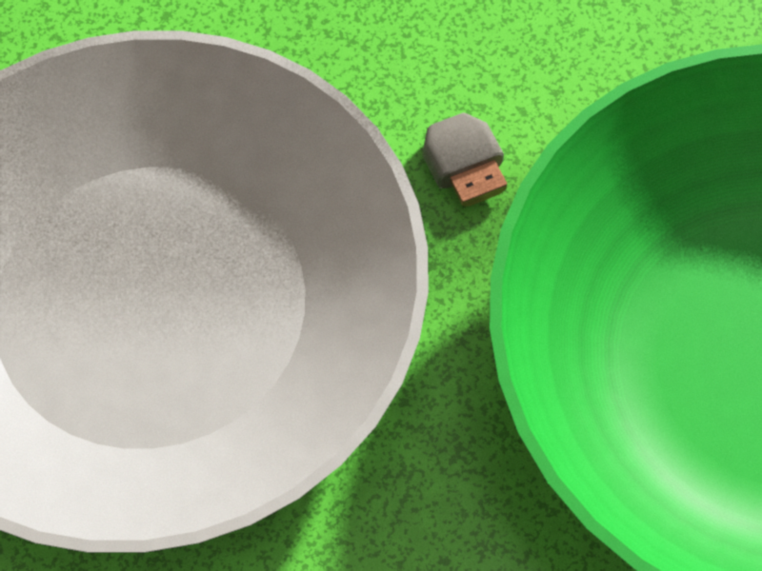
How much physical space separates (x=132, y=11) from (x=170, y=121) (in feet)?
0.16

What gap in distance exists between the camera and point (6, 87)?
1.423ft

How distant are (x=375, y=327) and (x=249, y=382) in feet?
0.12

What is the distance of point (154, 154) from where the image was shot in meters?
0.44

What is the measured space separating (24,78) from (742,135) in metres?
0.20

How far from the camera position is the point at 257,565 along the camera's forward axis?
39.6cm

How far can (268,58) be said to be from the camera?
43.6cm

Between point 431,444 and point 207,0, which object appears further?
point 207,0

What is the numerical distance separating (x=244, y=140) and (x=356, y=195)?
4.0 cm

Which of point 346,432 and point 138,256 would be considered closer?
point 346,432

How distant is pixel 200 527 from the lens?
1.235 feet

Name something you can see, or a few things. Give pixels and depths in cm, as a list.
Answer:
- plug [465, 158]: 43.8 cm

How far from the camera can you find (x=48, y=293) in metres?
0.43

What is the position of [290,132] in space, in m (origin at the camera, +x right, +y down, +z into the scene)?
(-0.026, -0.044, 0.435)

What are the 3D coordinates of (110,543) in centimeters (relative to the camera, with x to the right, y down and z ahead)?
(-6.6, 6.3, 37.4)

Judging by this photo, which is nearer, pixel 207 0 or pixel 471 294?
pixel 471 294

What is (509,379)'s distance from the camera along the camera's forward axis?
1.241 ft

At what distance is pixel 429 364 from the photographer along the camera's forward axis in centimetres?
42.0
